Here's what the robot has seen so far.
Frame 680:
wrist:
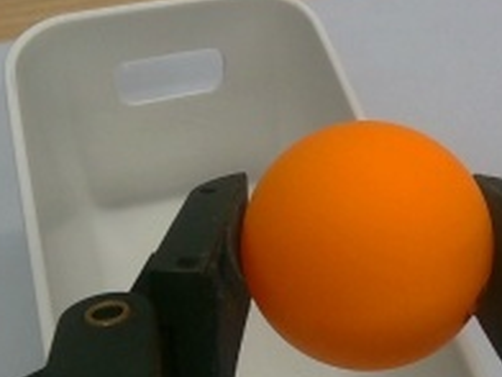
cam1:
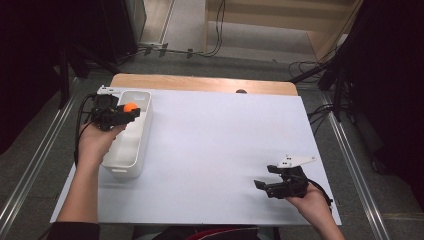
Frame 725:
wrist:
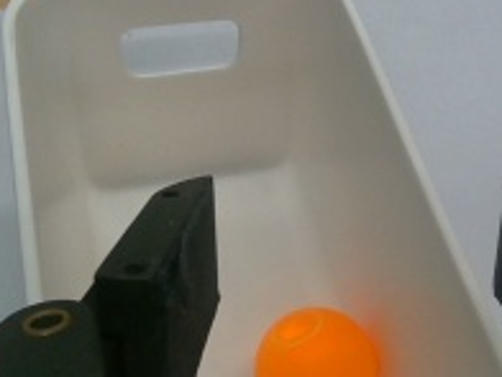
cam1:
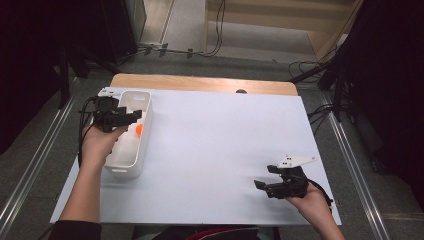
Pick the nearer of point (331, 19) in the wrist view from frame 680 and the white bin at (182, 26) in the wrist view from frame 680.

white bin at (182, 26) in the wrist view from frame 680

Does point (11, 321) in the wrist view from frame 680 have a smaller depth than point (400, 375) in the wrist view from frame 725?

Nope.

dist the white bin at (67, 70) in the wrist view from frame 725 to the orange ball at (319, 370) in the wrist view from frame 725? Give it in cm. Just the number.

13.1

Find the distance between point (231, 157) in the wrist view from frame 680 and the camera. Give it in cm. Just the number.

25.5

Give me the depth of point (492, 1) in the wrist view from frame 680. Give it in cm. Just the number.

34.8

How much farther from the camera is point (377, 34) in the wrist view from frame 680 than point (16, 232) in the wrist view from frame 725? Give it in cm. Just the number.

8.8

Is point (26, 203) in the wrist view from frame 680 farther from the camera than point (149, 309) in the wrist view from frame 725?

Yep.

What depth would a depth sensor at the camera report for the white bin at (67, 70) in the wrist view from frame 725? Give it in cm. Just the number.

19.4

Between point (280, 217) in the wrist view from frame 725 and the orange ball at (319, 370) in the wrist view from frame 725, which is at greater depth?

point (280, 217) in the wrist view from frame 725

